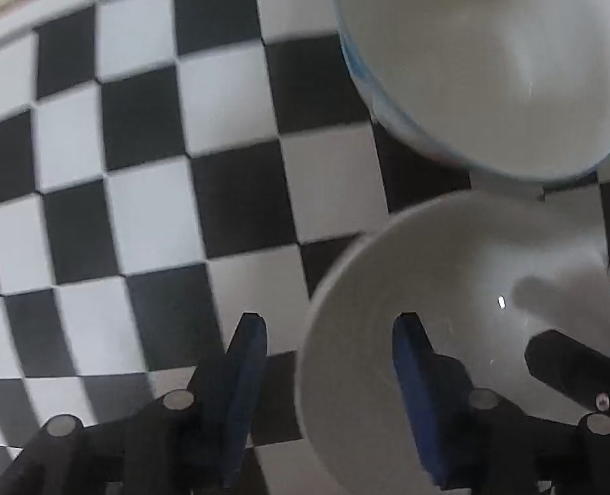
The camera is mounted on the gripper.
Input: When you look at this picture and think about how far things are from the camera, which would you say is nearer, the spot at pixel (x=173, y=226) or the spot at pixel (x=73, y=427)?
Output: the spot at pixel (x=73, y=427)
Input: distance camera the checkered mat near (x=74, y=165)
Output: 168 mm
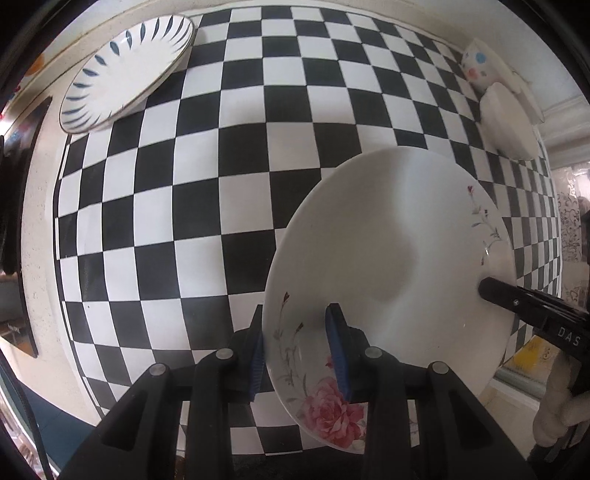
Input: When you look at this picture and think about how far things are from the camera, which would you say is nearer, the spot at pixel (x=444, y=105) or the rose-patterned plate near (x=391, y=266)?
Output: the rose-patterned plate near (x=391, y=266)
Input: distance camera the spot at pixel (x=281, y=374)
Output: 105 mm
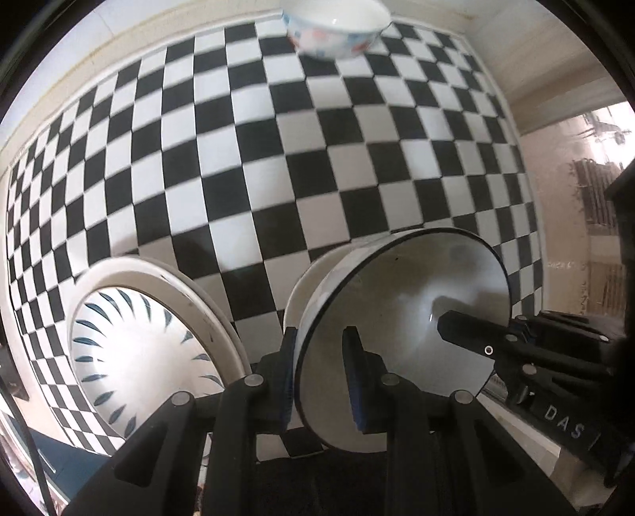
Input: distance camera the checkered desk near (x=237, y=167)
Output: 195 mm
